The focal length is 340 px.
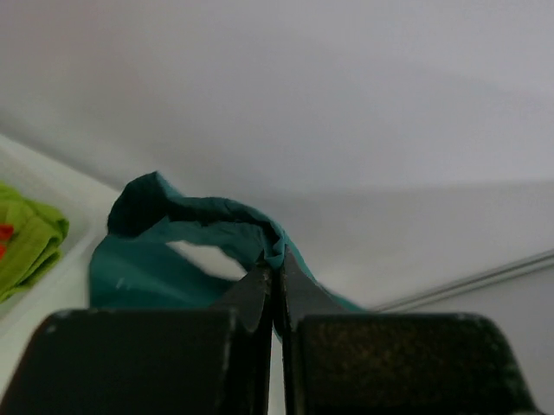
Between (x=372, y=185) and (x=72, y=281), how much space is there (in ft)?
1.749

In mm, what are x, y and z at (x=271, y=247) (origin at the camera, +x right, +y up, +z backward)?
(-4, -15, -139)

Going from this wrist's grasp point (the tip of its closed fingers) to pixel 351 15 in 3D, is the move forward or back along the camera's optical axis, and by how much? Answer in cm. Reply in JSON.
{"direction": "forward", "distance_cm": 24.9}

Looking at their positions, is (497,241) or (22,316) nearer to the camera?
(22,316)

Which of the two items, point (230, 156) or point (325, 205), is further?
point (325, 205)

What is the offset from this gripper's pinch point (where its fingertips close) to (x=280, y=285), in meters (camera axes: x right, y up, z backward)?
(0.002, -0.005, 0.049)

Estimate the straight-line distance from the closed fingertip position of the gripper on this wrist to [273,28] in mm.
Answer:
356

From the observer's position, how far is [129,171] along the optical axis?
0.615 meters

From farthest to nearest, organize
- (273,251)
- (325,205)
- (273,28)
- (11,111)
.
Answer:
(325,205)
(11,111)
(273,28)
(273,251)

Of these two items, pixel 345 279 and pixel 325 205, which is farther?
pixel 345 279

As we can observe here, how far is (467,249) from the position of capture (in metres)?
0.799

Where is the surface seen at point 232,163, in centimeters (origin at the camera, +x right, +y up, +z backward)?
(-8.3, 8.1, -59.3)

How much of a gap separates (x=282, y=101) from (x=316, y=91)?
5.1 cm

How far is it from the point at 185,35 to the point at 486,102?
428mm

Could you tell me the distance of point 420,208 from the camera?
2.233ft

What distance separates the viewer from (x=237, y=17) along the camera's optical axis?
0.403 meters

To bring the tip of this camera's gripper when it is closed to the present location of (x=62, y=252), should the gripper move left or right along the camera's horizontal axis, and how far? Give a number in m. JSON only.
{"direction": "left", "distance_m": 0.293}

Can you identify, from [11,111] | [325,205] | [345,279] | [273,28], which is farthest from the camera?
[345,279]

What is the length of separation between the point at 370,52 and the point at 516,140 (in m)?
0.300

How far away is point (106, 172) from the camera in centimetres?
61.8

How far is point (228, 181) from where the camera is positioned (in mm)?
630

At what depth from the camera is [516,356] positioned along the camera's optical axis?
78.0cm

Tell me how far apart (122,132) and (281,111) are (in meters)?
0.261

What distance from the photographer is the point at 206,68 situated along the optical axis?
45.5 centimetres

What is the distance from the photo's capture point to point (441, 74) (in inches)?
17.90

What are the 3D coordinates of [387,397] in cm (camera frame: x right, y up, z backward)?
(1.0, -1.7, -3.1)

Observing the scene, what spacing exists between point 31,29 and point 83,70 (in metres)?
0.067
